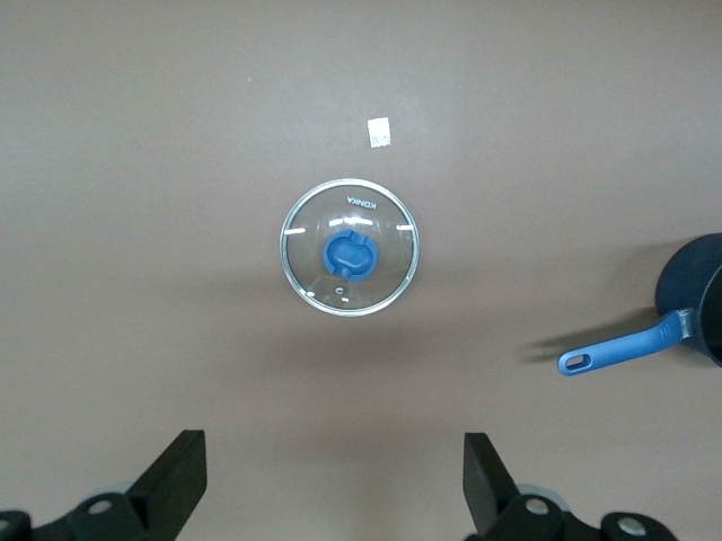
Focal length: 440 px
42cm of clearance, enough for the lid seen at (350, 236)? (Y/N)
Y.
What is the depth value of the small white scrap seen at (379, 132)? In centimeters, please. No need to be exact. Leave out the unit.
52
